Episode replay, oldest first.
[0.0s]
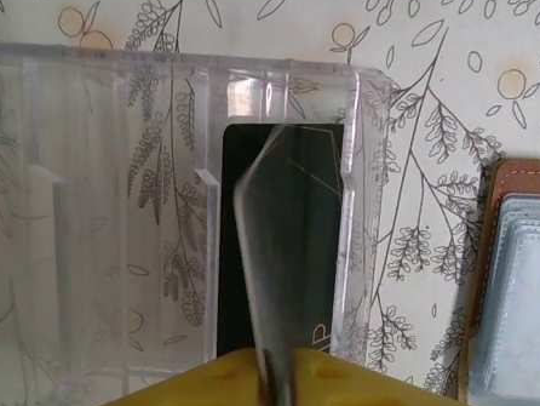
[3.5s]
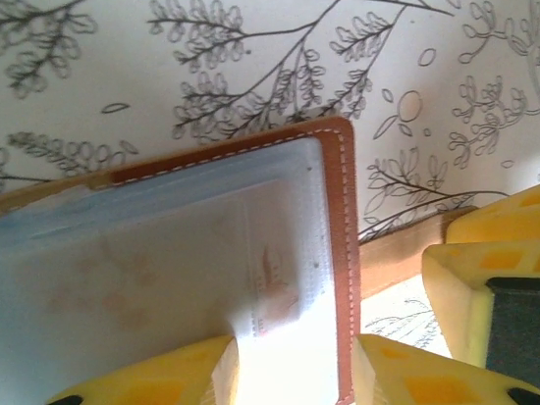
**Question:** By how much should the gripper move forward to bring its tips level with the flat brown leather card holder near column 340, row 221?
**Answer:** Approximately 2.4cm.

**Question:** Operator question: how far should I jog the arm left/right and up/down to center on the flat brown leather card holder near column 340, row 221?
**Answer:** 1.3cm right and 2.3cm up.

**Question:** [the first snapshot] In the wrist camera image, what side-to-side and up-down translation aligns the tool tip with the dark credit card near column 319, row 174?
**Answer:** 1.0cm right and 2.7cm up should do it.

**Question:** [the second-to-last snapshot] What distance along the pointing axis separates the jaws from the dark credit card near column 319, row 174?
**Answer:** I'd say 3.7cm.

